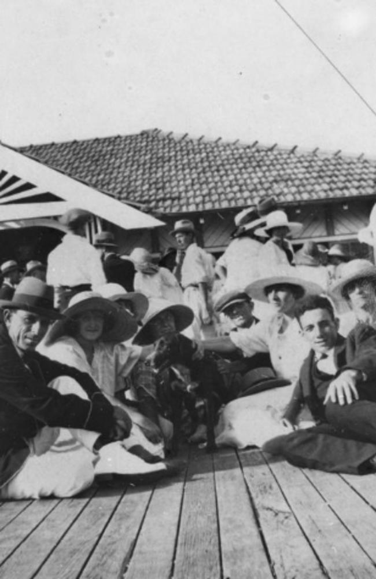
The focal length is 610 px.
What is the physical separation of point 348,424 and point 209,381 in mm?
1319

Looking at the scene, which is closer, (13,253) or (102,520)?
(102,520)

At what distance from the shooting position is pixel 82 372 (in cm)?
443

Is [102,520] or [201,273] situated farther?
[201,273]

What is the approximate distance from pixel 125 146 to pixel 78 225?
789 cm

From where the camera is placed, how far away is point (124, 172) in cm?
1174

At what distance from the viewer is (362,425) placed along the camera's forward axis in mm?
4031

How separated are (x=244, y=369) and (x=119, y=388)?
3.53ft

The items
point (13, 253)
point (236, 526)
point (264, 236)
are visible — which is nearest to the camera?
point (236, 526)

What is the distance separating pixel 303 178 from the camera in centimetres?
1075

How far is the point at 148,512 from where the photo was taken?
11.3ft

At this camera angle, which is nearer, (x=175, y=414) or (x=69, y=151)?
(x=175, y=414)

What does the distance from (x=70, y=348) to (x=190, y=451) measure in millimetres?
1282

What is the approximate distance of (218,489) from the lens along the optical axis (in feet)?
12.4

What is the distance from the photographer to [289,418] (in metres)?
4.58

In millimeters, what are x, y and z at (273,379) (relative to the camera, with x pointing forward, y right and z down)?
(4969, 703, 736)

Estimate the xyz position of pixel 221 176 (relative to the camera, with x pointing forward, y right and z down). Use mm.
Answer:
(11156, 611, -2079)

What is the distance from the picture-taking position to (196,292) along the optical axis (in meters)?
6.21

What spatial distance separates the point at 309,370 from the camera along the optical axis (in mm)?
4492

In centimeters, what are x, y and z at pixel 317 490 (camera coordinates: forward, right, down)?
(358, 76, 119)

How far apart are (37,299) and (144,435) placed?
1.30 m

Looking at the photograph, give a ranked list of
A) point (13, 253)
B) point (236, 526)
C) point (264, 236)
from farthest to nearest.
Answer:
point (13, 253)
point (264, 236)
point (236, 526)

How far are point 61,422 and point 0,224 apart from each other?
14.7ft
